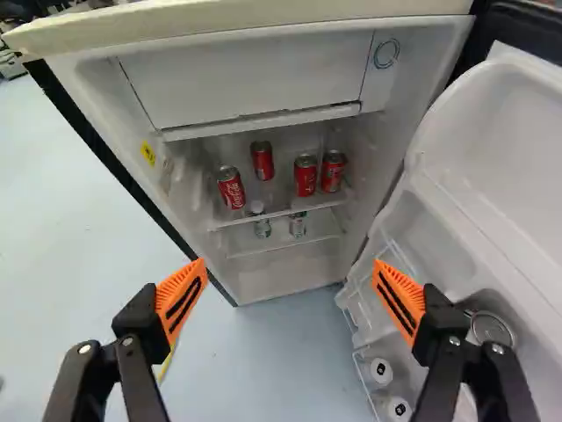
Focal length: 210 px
> Based on this photo, what's the distance between point <253, 185> and point <509, 257>?
A) 304 mm
B) 153 mm
C) 601 mm
C
> How far is point <58, 287> from where the picture was taken?
A) 849 mm
B) 532 mm
A
> Please report the distance between the lens and point <493, 32>.
A) 61 mm
B) 109 mm
C) 195 mm
C
> Is point <325, 310> located more distant from the camera compared to point <234, 373>?
A) Yes
B) No
A
